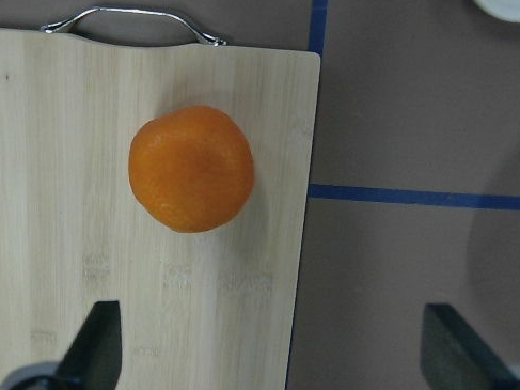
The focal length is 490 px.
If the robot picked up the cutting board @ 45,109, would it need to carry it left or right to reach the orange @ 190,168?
Right.
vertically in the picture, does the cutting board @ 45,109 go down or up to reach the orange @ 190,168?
Down.
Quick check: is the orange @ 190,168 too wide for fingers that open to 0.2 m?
No.
